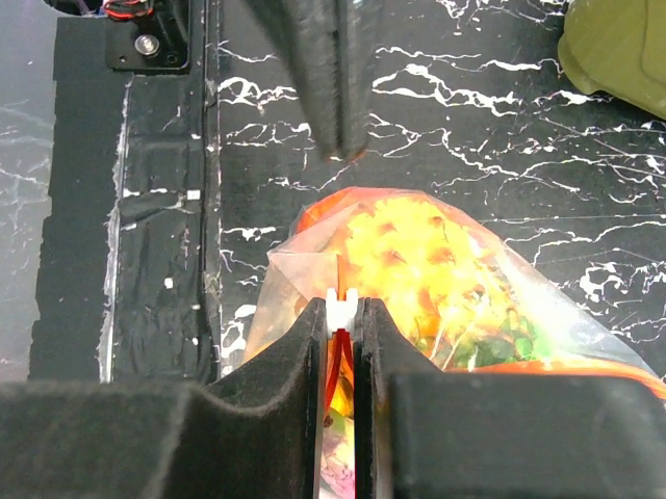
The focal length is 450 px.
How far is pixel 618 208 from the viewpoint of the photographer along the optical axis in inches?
15.82

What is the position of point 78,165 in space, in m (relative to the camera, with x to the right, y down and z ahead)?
(-0.205, -0.068, 0.382)

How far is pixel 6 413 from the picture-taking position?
0.03 metres

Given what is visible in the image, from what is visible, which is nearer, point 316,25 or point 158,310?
point 316,25

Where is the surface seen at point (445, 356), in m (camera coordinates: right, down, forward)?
(0.043, 0.040, 0.166)

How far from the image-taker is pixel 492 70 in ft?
1.42

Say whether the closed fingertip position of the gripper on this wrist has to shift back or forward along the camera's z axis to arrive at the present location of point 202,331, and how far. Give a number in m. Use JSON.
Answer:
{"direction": "forward", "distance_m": 0.207}

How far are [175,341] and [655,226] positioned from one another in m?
0.44

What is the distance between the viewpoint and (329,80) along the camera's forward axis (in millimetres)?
108

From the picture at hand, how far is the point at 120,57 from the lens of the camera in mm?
406

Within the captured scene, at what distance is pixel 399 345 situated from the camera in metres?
0.10

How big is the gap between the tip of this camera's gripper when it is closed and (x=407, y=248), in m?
0.05

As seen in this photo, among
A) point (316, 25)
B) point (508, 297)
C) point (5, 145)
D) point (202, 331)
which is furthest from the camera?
point (5, 145)

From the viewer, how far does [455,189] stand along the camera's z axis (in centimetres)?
39.7

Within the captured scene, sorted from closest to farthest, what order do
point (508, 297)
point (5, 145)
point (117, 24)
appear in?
point (508, 297) → point (5, 145) → point (117, 24)

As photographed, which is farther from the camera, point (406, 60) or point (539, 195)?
point (406, 60)

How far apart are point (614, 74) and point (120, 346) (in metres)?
0.47

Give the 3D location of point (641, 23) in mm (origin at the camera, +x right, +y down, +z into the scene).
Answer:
(243, -179, 335)

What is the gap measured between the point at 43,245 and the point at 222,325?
0.15 m

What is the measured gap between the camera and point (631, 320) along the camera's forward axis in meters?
0.37

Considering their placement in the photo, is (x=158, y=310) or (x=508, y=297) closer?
(x=508, y=297)

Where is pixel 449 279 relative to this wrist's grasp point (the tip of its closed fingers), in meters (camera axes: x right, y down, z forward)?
(0.043, -0.007, 0.032)

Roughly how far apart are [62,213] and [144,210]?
60mm

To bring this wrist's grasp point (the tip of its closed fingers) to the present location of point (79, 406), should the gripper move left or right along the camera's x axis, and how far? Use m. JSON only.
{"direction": "left", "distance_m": 0.023}

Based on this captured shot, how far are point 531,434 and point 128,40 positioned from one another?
46.7 cm

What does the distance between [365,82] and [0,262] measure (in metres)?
0.36

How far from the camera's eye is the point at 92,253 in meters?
0.36
